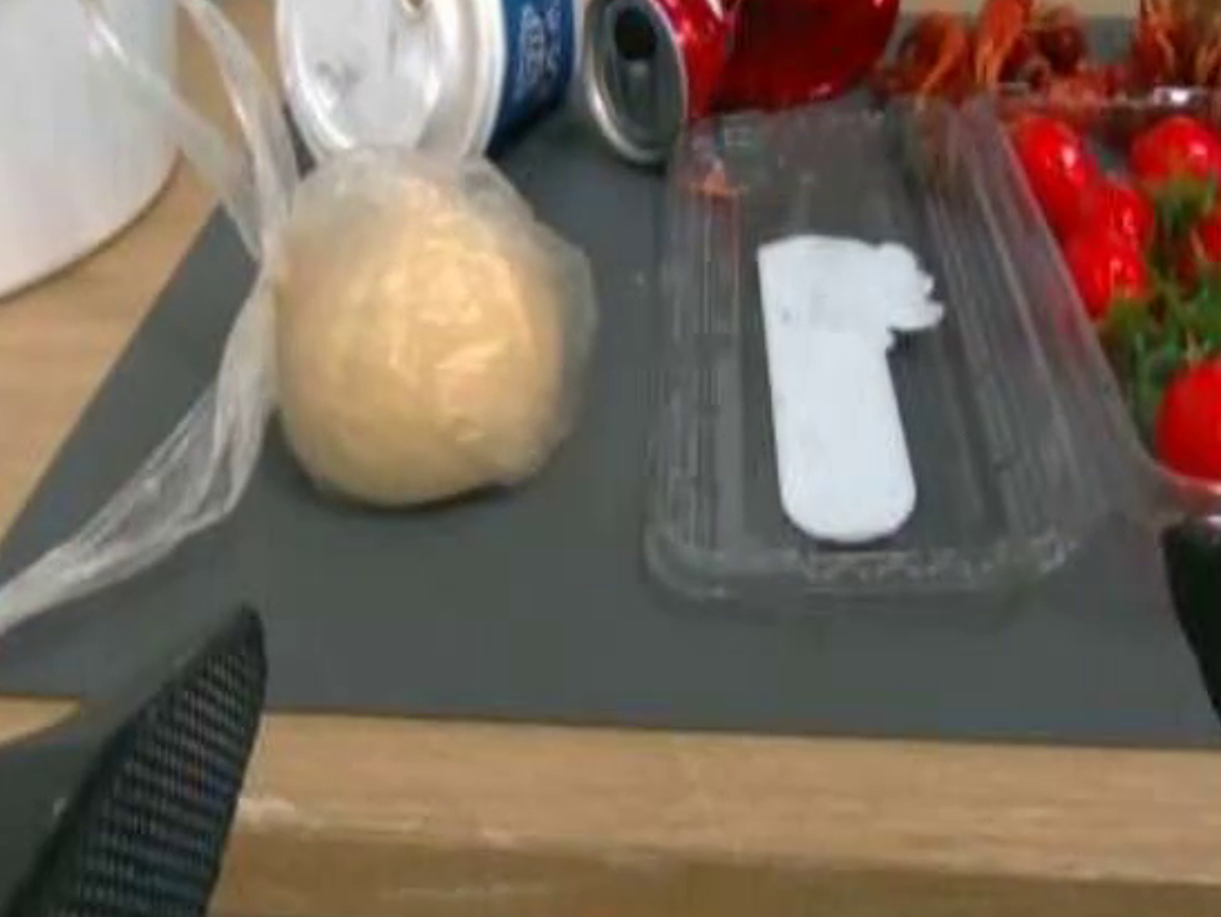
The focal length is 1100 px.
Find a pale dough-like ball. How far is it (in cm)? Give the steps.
Position in the image: (419, 312)
Opposite edges: (278, 341), (564, 341)
Apparent size = 564 - 278 = 286 px
Actual size ≈ 7.3 cm
Depth = focal length * actual size / apparent size = 1100 * 7.3 / 286 = 28.1 cm
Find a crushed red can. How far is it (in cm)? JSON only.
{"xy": [763, 10], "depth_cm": 42.4}
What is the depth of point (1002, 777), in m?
0.23
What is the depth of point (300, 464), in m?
0.30
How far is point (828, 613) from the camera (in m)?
0.26
